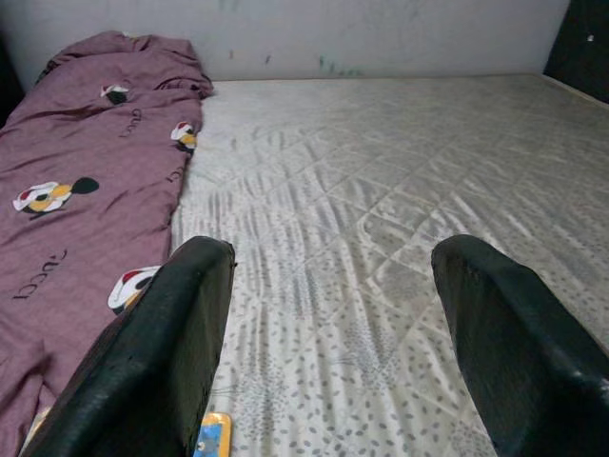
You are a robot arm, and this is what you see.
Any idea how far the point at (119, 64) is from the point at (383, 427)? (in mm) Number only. 1122
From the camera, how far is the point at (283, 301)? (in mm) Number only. 549
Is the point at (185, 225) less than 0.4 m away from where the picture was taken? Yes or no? No.
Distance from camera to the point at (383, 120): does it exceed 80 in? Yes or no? No.
